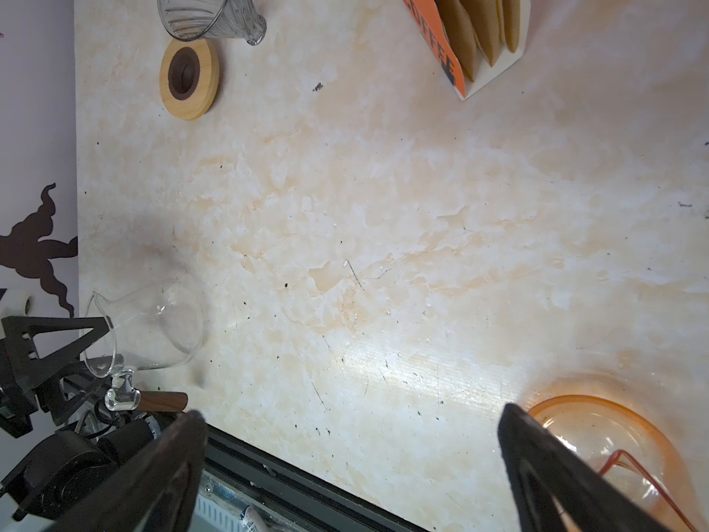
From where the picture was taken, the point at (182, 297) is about 44 cm away.
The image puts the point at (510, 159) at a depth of 24 cm.
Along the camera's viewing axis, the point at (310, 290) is 34 cm out.
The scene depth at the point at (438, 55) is 25 cm.
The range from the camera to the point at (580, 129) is 22 cm.
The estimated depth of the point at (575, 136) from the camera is 22 cm.
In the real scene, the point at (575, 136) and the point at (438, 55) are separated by 13 cm, point to point.
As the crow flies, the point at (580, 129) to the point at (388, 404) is 28 cm.
